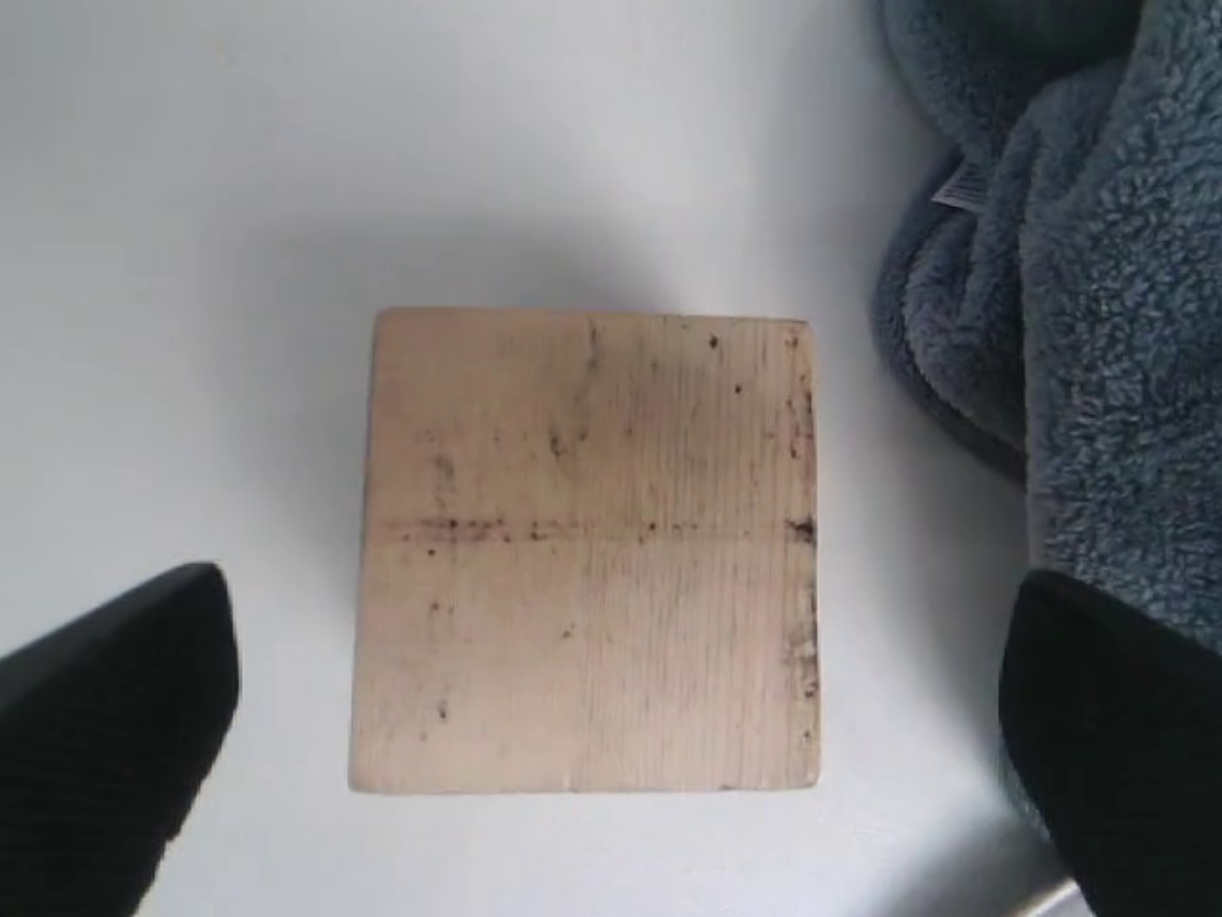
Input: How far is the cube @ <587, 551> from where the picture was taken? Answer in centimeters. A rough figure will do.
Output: Looks like 16 centimeters.
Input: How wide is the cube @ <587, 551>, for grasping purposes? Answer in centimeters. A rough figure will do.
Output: 8 centimeters wide.
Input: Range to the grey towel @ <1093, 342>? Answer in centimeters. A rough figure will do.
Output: Approximately 17 centimeters.
